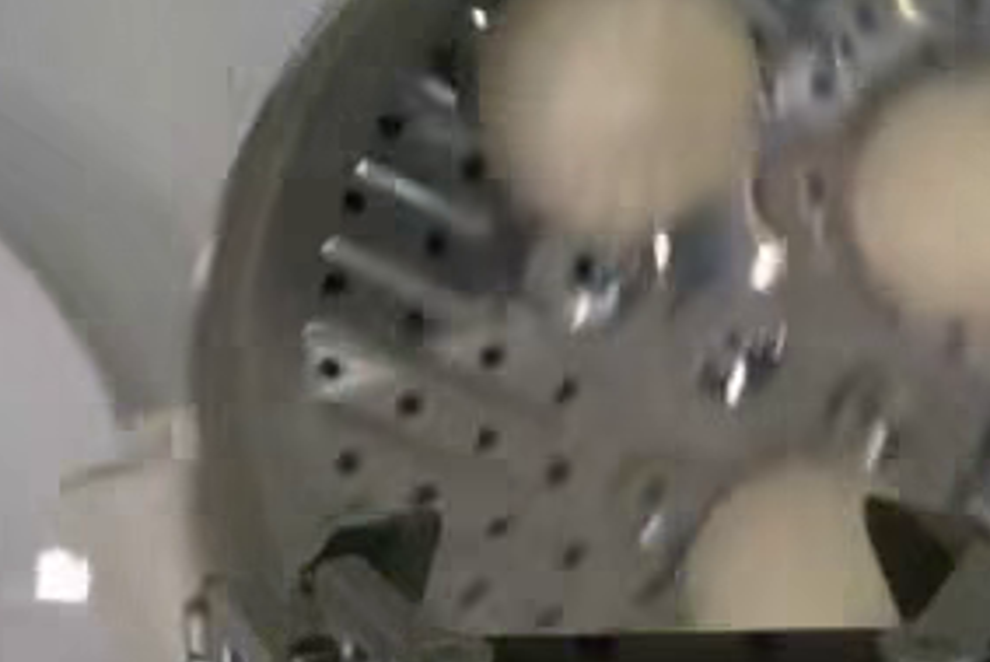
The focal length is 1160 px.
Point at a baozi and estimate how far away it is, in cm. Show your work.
Pixel: (620, 85)
Opposite edges: (477, 89), (757, 89)
Span in the image = 757 - 477 = 280 px
Actual span ≈ 7.3 cm
Depth = focal length · actual span / span in the image = 1160 · 7.3 / 280 = 30.2 cm
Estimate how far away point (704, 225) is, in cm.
33.4
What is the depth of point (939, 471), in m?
0.366
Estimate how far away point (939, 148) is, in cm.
32.6
